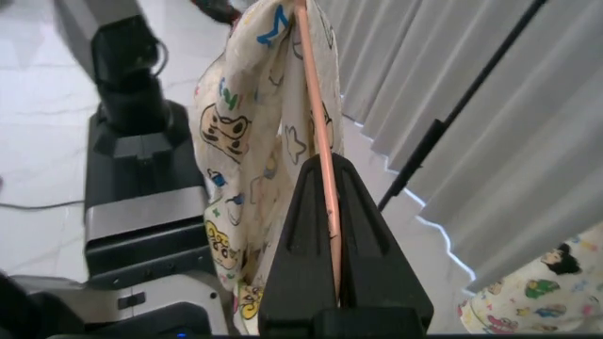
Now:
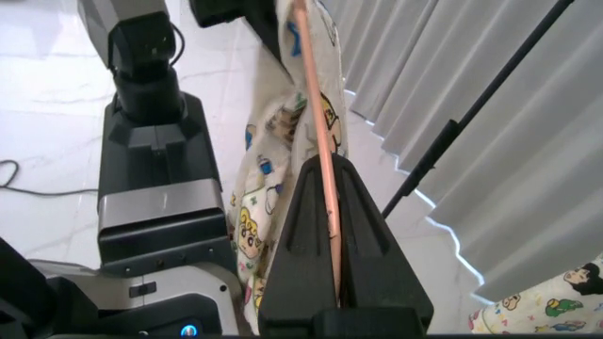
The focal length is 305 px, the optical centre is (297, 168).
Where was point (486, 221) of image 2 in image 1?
[475, 218]
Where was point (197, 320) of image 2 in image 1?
[188, 329]
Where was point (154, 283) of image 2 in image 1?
[142, 294]
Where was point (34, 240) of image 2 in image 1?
[21, 255]
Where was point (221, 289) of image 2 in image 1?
[212, 296]
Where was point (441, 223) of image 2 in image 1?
[431, 222]
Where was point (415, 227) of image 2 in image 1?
[406, 226]
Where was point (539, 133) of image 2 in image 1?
[522, 129]
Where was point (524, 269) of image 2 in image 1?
[513, 264]
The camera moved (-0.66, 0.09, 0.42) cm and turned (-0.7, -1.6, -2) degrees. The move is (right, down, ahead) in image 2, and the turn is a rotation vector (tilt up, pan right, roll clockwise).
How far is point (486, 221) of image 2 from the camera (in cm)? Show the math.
Same point in image 1: (475, 218)
Lens distortion: small
With the camera's turn undone = (475, 218) rotated by (0.7, 1.6, 2) degrees = (484, 221)
Parallax in x = 484 − 486 = -2 px, too small to triangulate
Estimated depth ≈ 140.5 cm
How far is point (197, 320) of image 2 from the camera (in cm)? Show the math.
Same point in image 1: (188, 329)
Lens distortion: small
With the camera's turn undone = (188, 329) rotated by (0.7, 1.6, 2) degrees = (193, 319)
Parallax in x = 193 − 197 = -4 px, too small to triangulate
Estimated depth ≈ 33.6 cm
